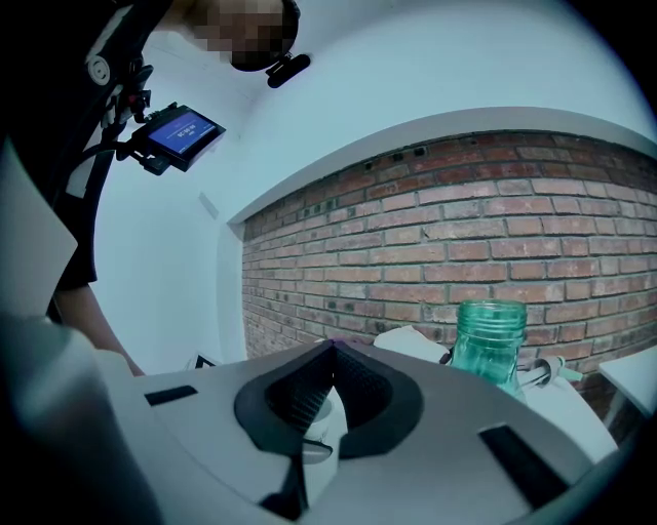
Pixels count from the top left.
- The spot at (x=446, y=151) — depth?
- The z-distance from the camera to the spot at (x=446, y=151) is 35.1 cm.
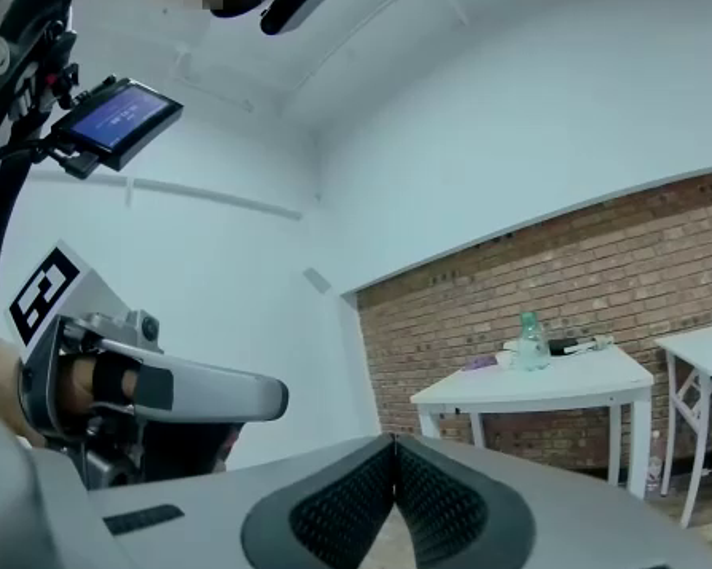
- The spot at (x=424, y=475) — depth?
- The z-distance from the camera to the spot at (x=424, y=475) is 7.0 cm.
